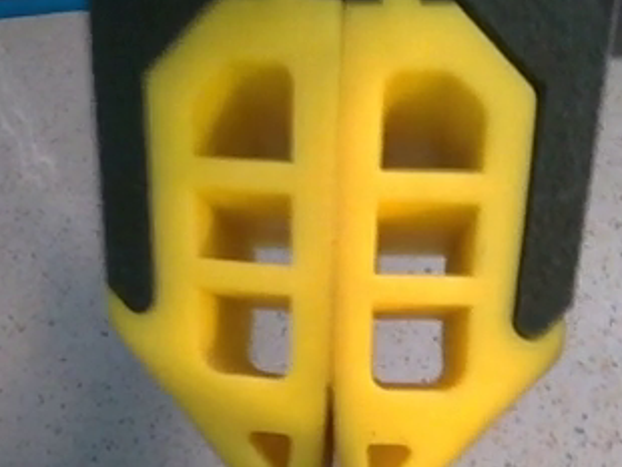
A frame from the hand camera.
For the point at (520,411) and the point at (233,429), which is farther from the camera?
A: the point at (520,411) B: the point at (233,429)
A: the point at (520,411)
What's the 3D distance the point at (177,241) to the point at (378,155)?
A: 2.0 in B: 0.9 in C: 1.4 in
B: 0.9 in
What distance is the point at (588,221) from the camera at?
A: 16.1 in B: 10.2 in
A: 16.1 in
